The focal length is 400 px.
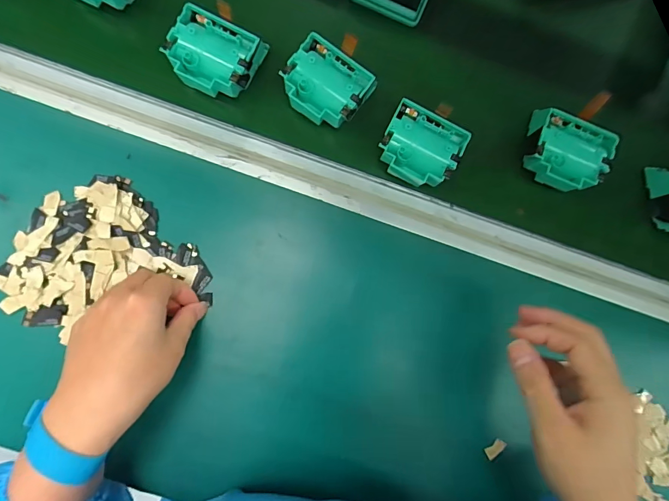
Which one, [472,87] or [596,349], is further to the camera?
[472,87]

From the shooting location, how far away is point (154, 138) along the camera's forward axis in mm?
385

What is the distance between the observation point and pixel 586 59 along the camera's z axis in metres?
0.421

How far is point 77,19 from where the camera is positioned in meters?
0.411

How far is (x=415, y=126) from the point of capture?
1.232 ft

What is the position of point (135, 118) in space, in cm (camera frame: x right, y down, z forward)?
(-19.4, -12.8, 39.0)

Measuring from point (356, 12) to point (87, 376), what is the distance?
1.363 ft

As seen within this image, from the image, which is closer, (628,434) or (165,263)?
(628,434)

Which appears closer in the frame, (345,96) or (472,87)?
(345,96)

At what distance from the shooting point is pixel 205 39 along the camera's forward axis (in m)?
0.367

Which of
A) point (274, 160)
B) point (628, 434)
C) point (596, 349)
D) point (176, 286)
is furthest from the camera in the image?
point (274, 160)

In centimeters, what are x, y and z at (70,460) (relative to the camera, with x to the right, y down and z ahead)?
(-16.8, 13.4, 25.5)

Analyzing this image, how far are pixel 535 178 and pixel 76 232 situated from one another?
0.438m

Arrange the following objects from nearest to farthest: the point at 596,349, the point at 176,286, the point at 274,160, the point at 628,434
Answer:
the point at 628,434 < the point at 596,349 < the point at 176,286 < the point at 274,160

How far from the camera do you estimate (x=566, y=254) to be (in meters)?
0.401

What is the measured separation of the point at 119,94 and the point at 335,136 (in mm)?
216

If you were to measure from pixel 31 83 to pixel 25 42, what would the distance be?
0.080m

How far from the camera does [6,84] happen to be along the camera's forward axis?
382mm

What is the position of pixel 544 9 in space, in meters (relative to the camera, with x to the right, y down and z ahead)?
(0.228, -0.262, 0.436)

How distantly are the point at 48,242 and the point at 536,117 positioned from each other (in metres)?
0.484

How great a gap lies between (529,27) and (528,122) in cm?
10.7

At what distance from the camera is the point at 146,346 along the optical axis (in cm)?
28.4

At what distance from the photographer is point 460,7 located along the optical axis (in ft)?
1.374
